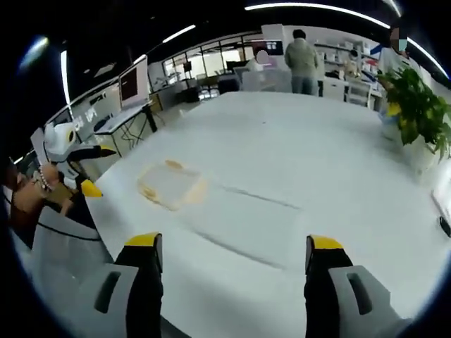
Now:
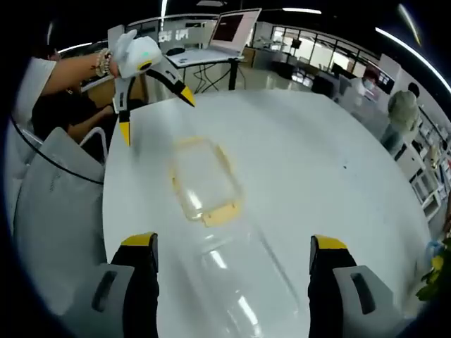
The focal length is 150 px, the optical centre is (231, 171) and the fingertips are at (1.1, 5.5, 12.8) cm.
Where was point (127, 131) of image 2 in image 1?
[93, 187]
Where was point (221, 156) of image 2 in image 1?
[172, 164]
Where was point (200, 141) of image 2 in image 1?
[153, 168]
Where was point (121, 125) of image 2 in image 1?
[85, 184]
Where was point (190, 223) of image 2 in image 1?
[176, 212]
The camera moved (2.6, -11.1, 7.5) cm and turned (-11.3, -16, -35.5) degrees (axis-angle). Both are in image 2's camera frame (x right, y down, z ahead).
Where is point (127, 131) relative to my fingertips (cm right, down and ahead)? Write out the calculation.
In image 1: (93, 187)
Lens distortion: too large to triangulate
Depth by eye ≈ 22.2 cm
Right of the camera ≈ -19.4 cm
Down from the camera ≈ -7.5 cm
Offset = (right, down, depth) - fingertips = (-19.4, -7.5, 22.2) - (1.1, 5.5, 12.8) = (-20.5, -13.0, 9.4) cm
Would the fingertips close on that exact spot? no
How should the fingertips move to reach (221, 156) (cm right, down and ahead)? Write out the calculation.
In image 1: (172, 164)
Lens distortion: small
Without the rotation = (172, 164) rotated by (11.3, 16, 35.5) degrees = (236, 116)
Shift in y = 116 - 156 = -40 px
Pixels from centre = 116 - 171 = -55 px
Depth = (focal length * move down - pixels from centre * move ahead) / shift = (150 * (-11.1) - (-55) * 7.5) / (-40) = (-1665 - (-412.5)) / (-40) = -1252.5 / (-40) = 31.3 cm
Right of the camera = (x - centre x) * depth / focal length = (221 - 231) * 31.3 / 150 = -2.1 cm
Down from the camera = (y - centre y) * depth / focal length = (156 - 171) * 31.3 / 150 = -3.1 cm
Offset = (right, down, depth) - fingertips = (-2.1, -3.1, 31.3) - (1.1, 5.5, 12.8) = (-3.2, -8.6, 18.5) cm
Would the fingertips close on that exact spot? no
